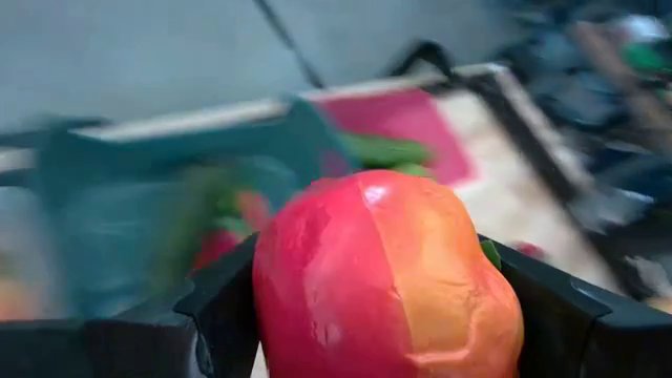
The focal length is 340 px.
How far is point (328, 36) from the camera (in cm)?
188.8
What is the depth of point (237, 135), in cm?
28.4
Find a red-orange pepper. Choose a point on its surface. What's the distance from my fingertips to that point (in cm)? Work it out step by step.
Where the fingertips would meet: pixel (371, 252), depth ~ 11.0 cm
Red-orange pepper: pixel (389, 277), depth ~ 6.5 cm
Ahead = object depth - fingertip depth = 6.5 - 11.0 = -4.5 cm
Right of the fingertips ~ -0.1 cm
Down from the fingertips ~ -0.3 cm
Distance = sqrt(ahead**2 + right**2 + down**2) = sqrt((-4.5)**2 + (-0.1)**2 + (-0.3)**2) = 4.5 cm
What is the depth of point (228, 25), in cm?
153.7
